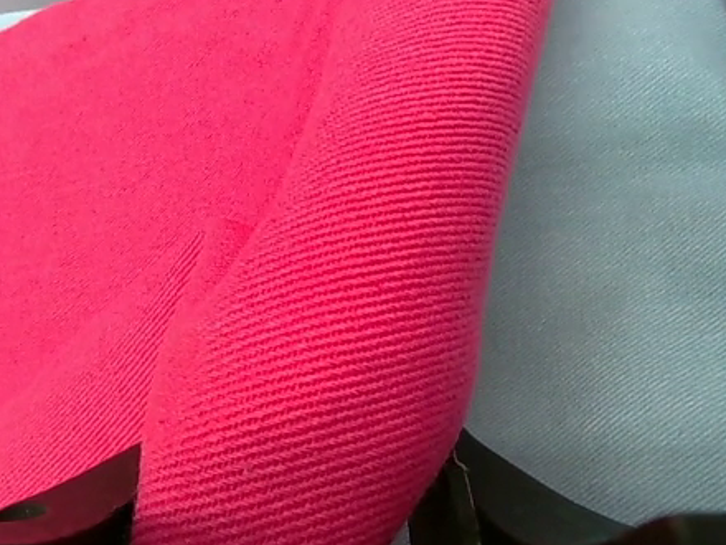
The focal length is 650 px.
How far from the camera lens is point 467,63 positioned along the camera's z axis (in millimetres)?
107

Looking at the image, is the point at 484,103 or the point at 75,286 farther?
the point at 75,286

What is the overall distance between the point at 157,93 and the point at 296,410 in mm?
153

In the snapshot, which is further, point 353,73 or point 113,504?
point 353,73

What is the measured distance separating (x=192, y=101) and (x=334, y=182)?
119 millimetres

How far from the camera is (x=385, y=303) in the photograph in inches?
3.36

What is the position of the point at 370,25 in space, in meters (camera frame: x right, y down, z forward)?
(0.001, -0.042, 0.114)

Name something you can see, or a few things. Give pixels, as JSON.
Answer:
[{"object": "light blue cloth", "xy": [647, 253]}]

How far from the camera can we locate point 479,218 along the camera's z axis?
0.315 feet

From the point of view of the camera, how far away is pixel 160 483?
0.244 feet

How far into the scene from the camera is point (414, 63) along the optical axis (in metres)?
0.106

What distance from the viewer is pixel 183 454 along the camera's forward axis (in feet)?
0.248

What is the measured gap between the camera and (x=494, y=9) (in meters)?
0.115

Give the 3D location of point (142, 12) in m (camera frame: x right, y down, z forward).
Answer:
(-0.071, -0.084, 0.214)

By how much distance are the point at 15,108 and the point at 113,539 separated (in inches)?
7.93

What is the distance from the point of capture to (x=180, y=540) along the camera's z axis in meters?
0.070

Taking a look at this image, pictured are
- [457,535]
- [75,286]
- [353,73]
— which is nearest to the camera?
[457,535]
